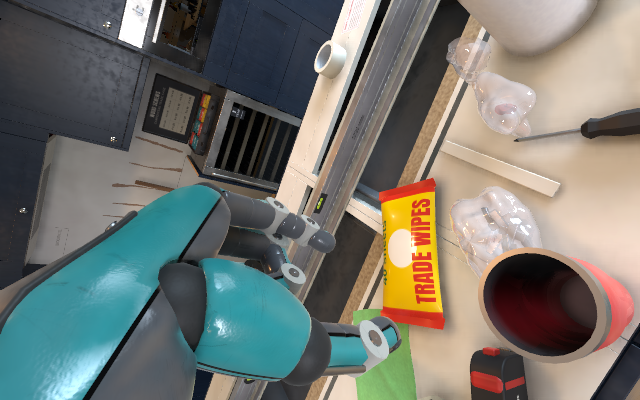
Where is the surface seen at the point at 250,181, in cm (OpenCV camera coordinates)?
(-52.3, -13.9, 228.0)

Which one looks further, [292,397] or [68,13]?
[68,13]

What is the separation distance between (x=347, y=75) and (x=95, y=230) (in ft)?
8.222

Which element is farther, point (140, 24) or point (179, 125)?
point (179, 125)

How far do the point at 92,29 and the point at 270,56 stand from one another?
96.9cm

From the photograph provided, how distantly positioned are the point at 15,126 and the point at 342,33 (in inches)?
79.20

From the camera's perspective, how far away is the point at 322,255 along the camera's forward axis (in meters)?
0.789

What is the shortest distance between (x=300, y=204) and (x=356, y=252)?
0.224 m

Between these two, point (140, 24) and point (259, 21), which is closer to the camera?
point (140, 24)

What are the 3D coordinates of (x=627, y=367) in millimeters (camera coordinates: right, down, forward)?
(337, 184, 332)

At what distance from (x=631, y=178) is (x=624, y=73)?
135mm

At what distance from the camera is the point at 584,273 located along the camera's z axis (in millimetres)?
235

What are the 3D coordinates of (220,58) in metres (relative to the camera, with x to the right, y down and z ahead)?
(-0.623, -0.886, 1.897)

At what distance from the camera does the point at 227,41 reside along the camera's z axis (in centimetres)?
188.3

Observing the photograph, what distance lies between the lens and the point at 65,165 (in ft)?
7.151

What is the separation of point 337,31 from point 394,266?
766mm

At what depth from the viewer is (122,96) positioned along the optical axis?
194.3 centimetres

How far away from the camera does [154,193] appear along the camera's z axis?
2537 mm

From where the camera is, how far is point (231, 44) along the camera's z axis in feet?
6.211

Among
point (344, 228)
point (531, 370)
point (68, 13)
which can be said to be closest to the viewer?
point (531, 370)

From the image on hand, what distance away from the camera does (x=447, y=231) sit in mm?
527

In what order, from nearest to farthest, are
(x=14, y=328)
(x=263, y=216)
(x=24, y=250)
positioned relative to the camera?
(x=14, y=328)
(x=263, y=216)
(x=24, y=250)

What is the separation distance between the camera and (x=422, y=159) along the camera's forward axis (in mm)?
600
